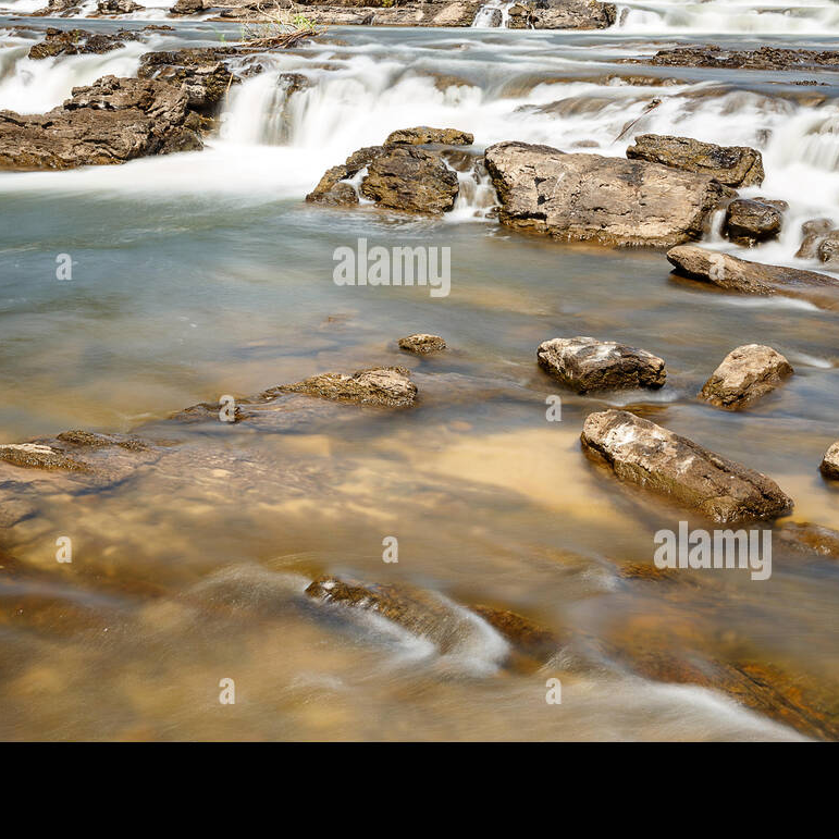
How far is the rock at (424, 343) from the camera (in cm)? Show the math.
Edge pixels: (397, 344), (446, 344)
Physical size ≈ 30.8 cm
Size in the image = 446 - 397 = 49 px
Focal length ≈ 980 px
Depth = focal length · physical size / size in the image = 980 · 30.8 / 49 = 616.0 cm
